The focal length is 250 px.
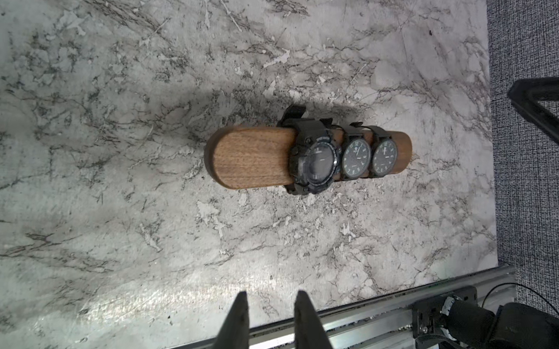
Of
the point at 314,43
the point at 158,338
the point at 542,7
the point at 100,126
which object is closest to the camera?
the point at 100,126

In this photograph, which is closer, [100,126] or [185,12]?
[100,126]

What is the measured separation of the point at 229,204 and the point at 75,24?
0.212m

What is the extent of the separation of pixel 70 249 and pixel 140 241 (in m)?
0.053

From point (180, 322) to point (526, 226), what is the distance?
2.557ft

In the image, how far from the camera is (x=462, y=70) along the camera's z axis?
1.800 ft

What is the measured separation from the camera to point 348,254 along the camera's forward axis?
365 mm

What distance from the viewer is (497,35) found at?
0.668 metres

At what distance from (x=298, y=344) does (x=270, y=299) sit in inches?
9.31

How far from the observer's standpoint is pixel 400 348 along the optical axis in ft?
1.356

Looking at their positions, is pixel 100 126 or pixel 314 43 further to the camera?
pixel 314 43

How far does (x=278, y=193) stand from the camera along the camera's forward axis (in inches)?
12.15

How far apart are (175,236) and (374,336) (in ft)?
1.069

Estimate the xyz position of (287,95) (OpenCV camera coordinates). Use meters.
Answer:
(0.010, -0.096, 0.319)

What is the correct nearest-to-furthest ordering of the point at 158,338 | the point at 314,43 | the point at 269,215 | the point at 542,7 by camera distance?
the point at 158,338, the point at 269,215, the point at 314,43, the point at 542,7

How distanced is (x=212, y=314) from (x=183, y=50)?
0.263 meters

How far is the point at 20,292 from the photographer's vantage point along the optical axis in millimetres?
188

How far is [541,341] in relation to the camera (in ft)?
1.149

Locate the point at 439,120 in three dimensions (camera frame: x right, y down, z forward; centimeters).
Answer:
(31.0, -10.0, 49.6)

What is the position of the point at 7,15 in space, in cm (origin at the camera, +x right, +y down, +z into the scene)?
(-21.9, -12.0, 18.3)

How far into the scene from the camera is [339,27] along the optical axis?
36.7 cm

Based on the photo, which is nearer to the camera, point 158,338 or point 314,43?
point 158,338

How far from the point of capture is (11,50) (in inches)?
7.26
